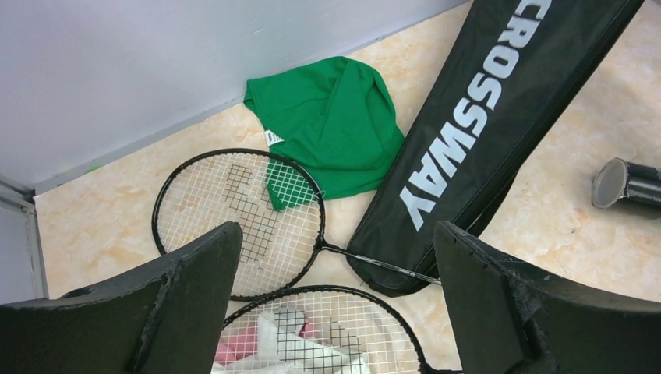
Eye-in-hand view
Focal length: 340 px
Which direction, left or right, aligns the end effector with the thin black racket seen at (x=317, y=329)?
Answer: left
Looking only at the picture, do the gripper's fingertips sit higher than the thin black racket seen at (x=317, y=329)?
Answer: yes
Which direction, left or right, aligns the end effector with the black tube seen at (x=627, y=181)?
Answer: right
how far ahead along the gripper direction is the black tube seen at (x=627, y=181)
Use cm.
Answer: ~18.2 centimeters
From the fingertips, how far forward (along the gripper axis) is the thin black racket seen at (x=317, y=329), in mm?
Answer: ~50 millimeters
